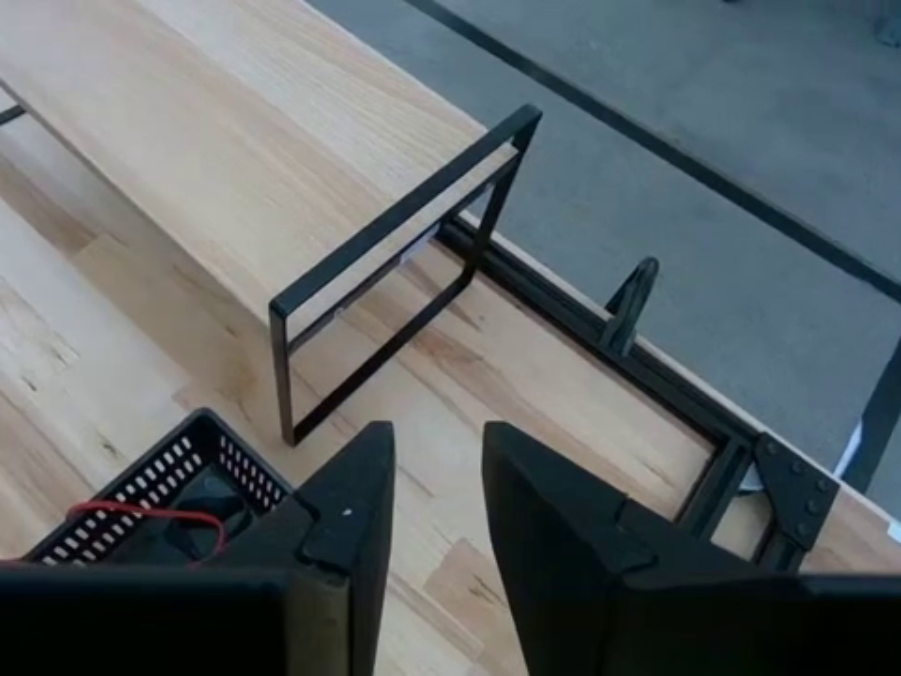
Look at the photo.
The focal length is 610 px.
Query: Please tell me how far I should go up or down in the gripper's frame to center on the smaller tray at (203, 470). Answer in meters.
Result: It's 0.166 m down in the gripper's frame.
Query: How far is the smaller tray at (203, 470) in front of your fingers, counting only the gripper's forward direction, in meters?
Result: Looks like 0.252 m.
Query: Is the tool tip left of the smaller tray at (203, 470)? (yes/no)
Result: No.
